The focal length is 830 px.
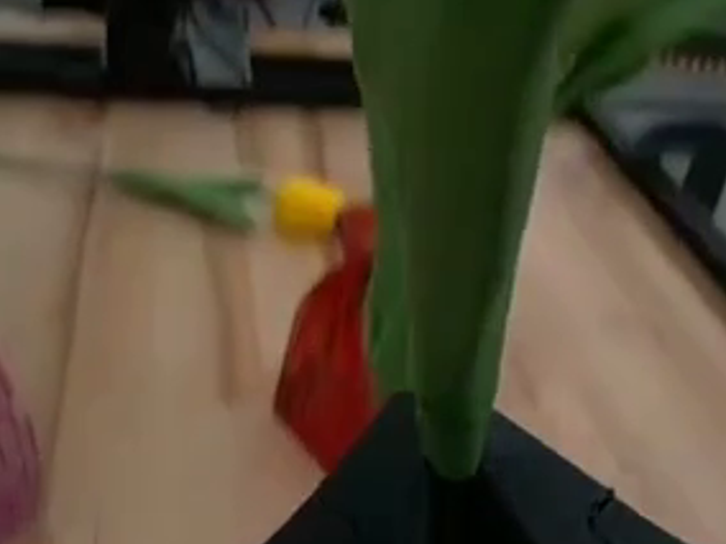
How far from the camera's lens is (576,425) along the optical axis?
401mm

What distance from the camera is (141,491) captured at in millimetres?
336

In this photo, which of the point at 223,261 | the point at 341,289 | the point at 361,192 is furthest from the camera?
the point at 361,192

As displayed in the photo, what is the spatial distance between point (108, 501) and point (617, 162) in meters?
0.469

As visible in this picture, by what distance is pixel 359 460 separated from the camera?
0.270ft

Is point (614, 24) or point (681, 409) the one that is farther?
point (681, 409)

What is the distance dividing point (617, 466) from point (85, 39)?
1.761 ft

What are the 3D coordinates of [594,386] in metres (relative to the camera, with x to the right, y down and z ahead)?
(0.119, 0.060, 0.426)

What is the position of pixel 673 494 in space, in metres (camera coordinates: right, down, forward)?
(0.141, 0.101, 0.373)

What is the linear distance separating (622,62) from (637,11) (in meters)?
0.017

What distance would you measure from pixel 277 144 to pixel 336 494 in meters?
0.541

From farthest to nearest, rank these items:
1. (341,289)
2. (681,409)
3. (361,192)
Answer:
(361,192) → (681,409) → (341,289)

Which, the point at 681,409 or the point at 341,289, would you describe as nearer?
the point at 341,289

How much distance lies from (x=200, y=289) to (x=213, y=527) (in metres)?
0.156

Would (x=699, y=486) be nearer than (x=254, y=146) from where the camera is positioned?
Yes

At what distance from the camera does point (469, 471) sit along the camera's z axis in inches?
3.31

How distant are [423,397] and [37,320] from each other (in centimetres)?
36.9

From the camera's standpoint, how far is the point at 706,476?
38.5 cm

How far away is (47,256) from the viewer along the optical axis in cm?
45.8

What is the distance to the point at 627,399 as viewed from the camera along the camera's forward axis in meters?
0.422

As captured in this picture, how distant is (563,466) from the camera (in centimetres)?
8.1

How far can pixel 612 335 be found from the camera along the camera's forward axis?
18.34 inches

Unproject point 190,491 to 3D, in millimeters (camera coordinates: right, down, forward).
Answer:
(-71, 91, 340)
